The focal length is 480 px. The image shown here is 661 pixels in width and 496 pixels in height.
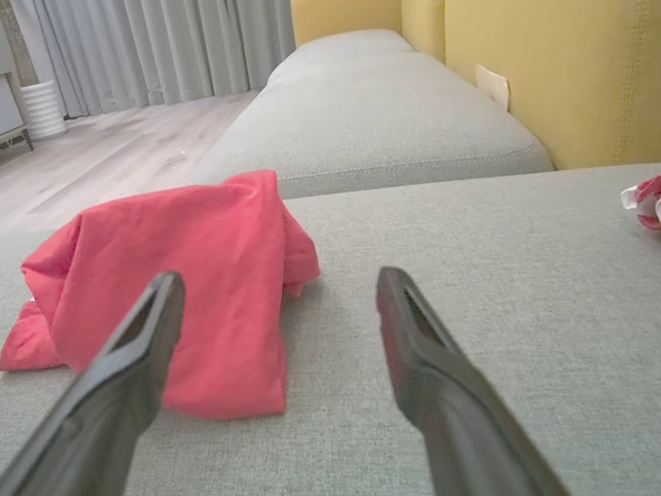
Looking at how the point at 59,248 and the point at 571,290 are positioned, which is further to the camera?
the point at 571,290

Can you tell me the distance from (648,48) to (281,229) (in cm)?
52.2

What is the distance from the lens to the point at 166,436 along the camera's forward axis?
0.23m

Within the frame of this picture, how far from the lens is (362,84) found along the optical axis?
1.09 m

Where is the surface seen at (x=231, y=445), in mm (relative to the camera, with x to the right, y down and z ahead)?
(-46, 93, 220)

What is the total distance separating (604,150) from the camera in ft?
2.07

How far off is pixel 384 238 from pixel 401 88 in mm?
696

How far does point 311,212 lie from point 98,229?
9.84 inches

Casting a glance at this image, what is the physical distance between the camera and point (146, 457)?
21.8cm

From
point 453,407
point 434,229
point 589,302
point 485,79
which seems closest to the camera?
point 453,407

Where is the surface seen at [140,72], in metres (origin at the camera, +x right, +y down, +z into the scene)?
(-1.571, -1.455, 3.788)

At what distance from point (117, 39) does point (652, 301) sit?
13.958 ft

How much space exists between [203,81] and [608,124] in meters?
3.69

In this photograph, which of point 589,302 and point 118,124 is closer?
point 589,302

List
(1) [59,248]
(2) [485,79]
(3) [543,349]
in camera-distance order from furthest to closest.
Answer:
(2) [485,79] > (3) [543,349] > (1) [59,248]

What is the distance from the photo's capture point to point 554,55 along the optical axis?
0.72 metres

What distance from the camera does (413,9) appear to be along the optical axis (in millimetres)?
2088

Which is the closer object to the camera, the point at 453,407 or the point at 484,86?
the point at 453,407

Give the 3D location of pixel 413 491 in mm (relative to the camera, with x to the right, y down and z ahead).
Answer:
(33, 98, 197)

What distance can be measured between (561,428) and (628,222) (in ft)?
0.69

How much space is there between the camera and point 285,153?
2.426 feet

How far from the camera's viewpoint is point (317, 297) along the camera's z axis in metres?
0.31

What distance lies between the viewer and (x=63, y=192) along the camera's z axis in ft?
6.49
